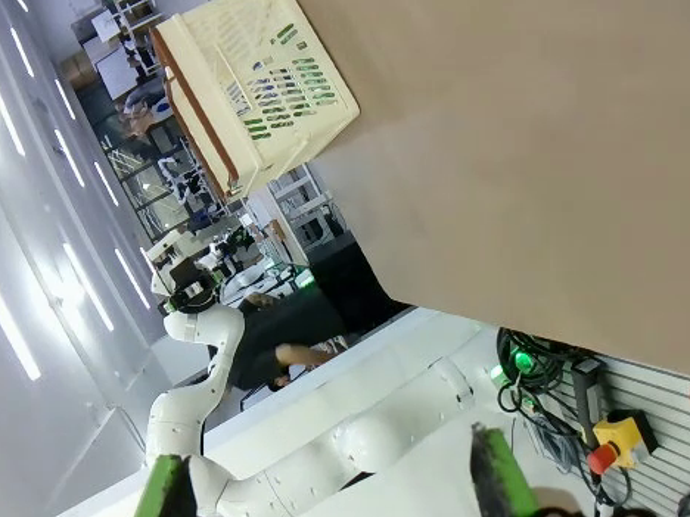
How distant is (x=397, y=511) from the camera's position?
5.353 feet

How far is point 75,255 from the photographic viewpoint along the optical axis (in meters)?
5.207

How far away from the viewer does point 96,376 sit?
414.6 cm

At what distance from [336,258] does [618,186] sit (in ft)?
10.588

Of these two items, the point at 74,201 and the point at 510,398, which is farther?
the point at 74,201

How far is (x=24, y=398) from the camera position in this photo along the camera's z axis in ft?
8.992

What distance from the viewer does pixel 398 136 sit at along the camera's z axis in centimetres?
67.6

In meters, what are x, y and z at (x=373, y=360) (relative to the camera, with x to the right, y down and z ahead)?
(0.111, 0.390, 1.991)

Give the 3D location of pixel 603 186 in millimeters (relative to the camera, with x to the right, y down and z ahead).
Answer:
(202, -60, 376)

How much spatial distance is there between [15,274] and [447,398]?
12.254 ft

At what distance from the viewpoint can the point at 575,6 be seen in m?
0.305

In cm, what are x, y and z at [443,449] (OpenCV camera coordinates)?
(34.0, 65.3, 169.9)

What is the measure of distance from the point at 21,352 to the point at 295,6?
10.531 feet

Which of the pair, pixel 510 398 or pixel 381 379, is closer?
pixel 510 398

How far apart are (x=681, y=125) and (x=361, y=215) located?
2.447 ft

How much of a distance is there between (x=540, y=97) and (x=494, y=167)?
0.123 m

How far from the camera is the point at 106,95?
5.641 m

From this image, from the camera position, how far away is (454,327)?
2044mm

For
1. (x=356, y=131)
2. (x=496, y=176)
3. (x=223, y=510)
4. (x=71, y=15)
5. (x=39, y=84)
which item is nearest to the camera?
(x=496, y=176)

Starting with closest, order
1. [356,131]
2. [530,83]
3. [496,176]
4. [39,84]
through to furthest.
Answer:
[530,83] < [496,176] < [356,131] < [39,84]

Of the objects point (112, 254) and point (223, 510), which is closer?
point (223, 510)

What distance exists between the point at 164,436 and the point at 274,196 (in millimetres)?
2738

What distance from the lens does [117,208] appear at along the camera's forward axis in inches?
219.35
